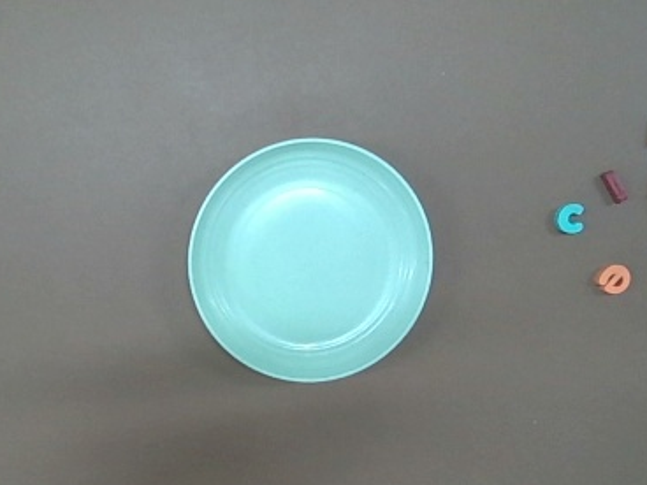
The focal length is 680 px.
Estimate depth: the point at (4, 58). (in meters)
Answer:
About 0.533 m
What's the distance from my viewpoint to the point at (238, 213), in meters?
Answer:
About 0.556 m
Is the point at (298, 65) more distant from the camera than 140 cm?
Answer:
Nope
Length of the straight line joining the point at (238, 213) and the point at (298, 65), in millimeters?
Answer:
About 128 mm
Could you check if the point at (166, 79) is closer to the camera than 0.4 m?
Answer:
Nope
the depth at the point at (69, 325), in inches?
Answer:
About 21.7 in
